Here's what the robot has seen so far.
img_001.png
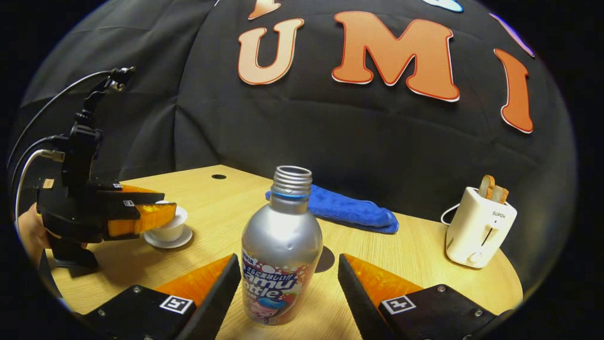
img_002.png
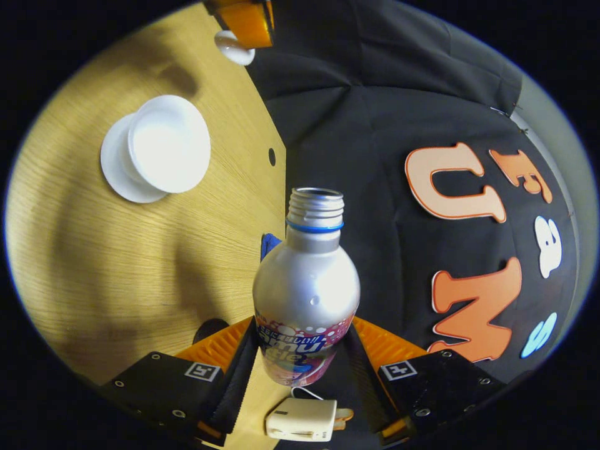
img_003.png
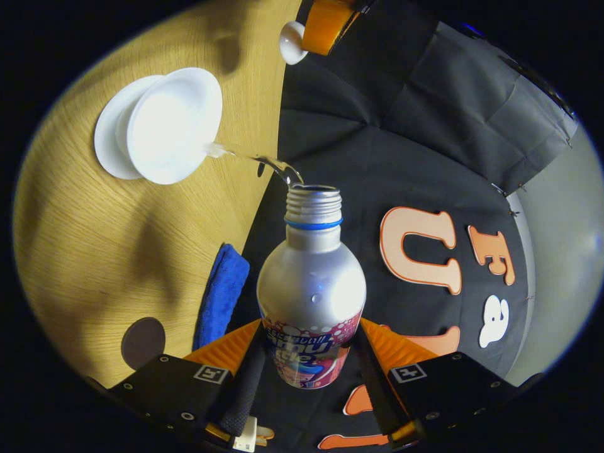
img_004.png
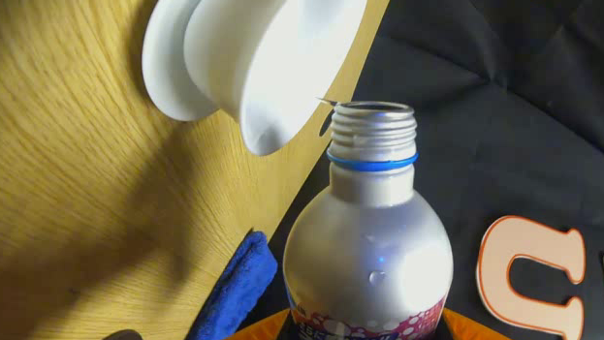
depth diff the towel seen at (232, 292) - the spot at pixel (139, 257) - 5 inches
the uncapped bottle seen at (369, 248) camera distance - 3 inches
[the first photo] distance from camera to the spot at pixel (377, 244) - 14 inches
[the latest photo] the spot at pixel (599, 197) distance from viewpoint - 19 inches
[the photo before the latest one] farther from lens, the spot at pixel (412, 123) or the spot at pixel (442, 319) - the spot at pixel (412, 123)
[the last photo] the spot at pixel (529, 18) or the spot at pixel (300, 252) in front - the spot at pixel (300, 252)
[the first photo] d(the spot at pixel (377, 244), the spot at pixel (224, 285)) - 13 inches
